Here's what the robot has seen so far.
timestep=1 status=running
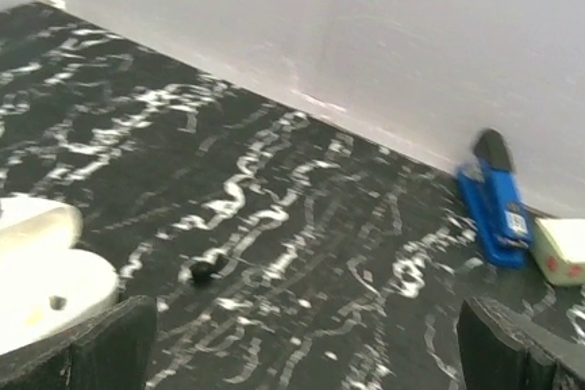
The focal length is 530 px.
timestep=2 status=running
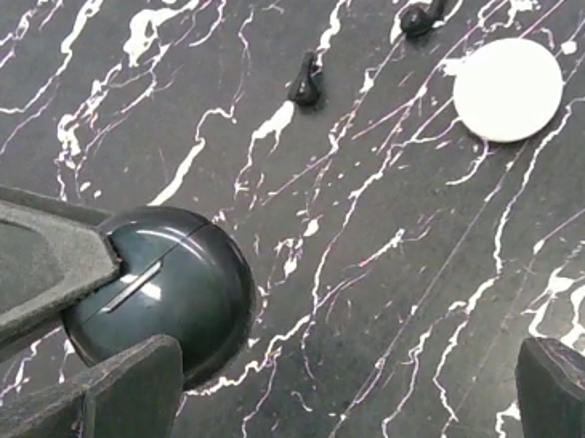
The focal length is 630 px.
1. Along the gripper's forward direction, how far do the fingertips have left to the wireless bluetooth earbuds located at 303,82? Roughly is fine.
Roughly 210 millimetres.
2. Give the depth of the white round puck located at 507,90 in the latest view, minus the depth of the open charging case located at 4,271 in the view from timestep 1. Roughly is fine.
144 millimetres.
